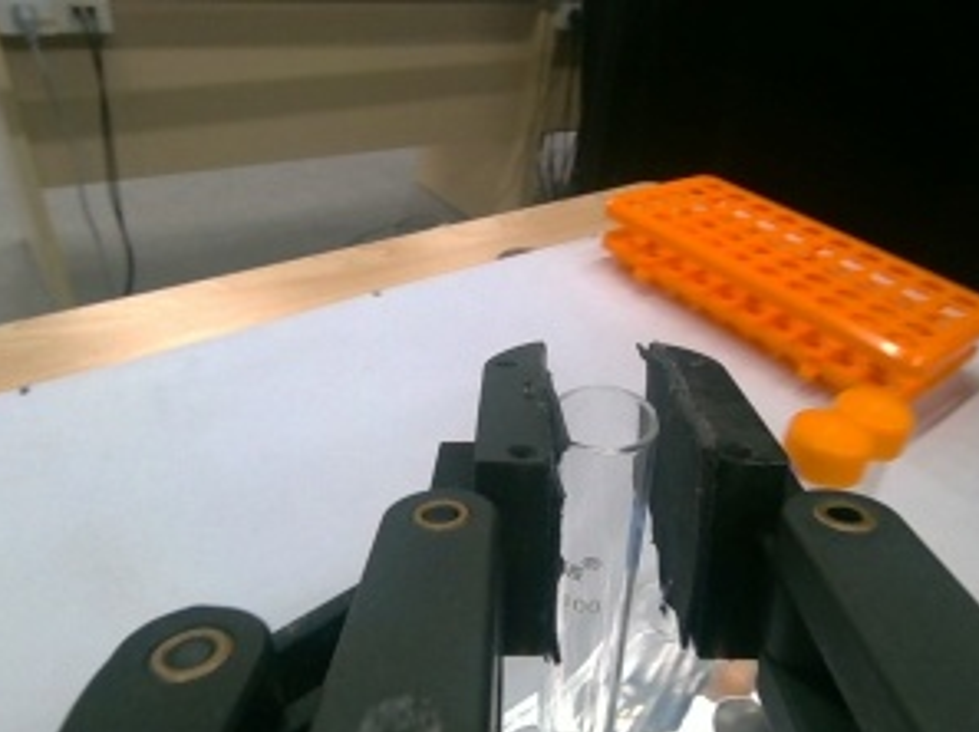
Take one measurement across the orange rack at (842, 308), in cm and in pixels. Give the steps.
True span ≈ 24.1 cm
Edge pixels: (607, 209), (957, 365)
Span in pixels = √((957 − 607)² + (365 − 209)²) = 383 px
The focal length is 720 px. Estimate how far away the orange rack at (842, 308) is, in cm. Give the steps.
Depth = focal length × true span / span in pixels = 720 × 24.1 / 383 = 45.3 cm
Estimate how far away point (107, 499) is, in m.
0.300
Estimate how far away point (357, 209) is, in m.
2.217
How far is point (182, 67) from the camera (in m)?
1.376
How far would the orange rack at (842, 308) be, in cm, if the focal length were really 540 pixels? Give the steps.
Depth = focal length × true span / span in pixels = 540 × 24.1 / 383 = 34.0 cm
